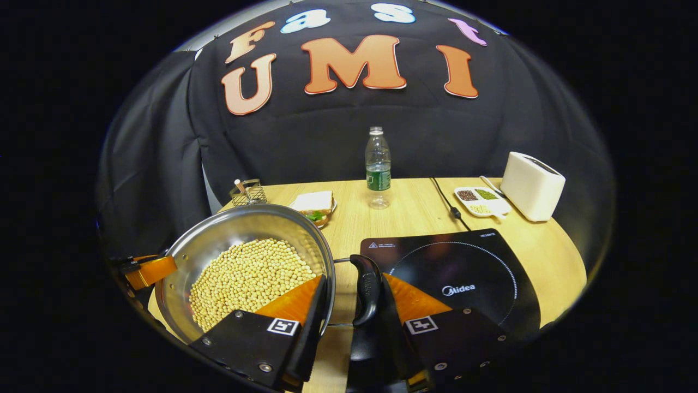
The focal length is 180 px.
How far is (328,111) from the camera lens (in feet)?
1.737

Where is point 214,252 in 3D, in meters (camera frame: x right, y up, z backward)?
(-0.230, -0.099, -0.216)

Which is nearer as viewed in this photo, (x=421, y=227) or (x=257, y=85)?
(x=421, y=227)

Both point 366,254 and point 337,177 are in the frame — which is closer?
point 366,254

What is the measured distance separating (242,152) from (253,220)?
1.837 feet

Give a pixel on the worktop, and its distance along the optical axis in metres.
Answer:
[414,210], 0.421 metres

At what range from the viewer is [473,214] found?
359mm

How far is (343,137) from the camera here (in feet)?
1.911

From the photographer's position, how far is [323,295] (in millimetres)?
112

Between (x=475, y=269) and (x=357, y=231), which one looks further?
(x=357, y=231)

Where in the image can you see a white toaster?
(531,185)

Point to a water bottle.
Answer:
[377,169]

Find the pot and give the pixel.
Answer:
[248, 256]

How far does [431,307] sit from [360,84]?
25.43 inches

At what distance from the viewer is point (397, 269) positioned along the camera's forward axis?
217 millimetres

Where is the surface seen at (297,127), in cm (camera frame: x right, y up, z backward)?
(-19.2, 30.4, -56.7)

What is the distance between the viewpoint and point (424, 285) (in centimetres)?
18.3

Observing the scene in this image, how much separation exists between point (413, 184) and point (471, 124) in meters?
0.373

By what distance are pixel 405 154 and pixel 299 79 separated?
50.4cm

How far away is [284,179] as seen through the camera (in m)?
0.696

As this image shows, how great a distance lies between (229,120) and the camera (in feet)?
1.751

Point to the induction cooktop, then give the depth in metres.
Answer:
(469, 273), 0.180 metres
